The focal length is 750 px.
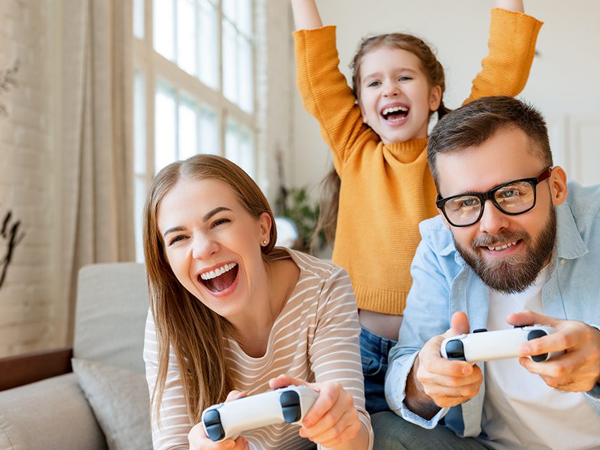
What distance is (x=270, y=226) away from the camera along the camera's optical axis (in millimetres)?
1541

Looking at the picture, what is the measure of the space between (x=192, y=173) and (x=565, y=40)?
6.30 m

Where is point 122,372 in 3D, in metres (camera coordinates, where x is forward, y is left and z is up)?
(2.02, 0.48, -0.40)

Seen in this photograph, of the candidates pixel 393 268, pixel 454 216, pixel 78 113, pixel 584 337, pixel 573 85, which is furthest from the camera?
pixel 573 85

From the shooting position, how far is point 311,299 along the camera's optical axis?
148 centimetres

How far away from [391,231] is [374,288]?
151 millimetres

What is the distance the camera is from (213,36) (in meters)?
5.73

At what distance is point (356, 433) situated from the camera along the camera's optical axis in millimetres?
1226

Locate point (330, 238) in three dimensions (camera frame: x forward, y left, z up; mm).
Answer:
(2267, -92, -40)

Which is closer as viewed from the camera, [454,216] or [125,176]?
[454,216]

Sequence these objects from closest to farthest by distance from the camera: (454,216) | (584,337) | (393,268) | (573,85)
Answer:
(584,337) → (454,216) → (393,268) → (573,85)

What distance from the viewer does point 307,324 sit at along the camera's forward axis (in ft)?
4.79

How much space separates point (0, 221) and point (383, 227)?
72.2 inches

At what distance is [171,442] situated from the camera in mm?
1368

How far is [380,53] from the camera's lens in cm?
201

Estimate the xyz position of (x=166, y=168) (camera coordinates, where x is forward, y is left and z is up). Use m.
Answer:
(1.46, 0.26, 0.11)

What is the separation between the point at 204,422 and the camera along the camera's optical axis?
43.5 inches

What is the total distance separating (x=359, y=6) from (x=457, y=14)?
957 mm

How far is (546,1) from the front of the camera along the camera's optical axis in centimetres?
695

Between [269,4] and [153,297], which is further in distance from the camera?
[269,4]

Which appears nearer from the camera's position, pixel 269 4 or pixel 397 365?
pixel 397 365

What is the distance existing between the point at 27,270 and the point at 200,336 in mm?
2054

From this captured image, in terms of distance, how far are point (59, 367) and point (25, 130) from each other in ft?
4.79
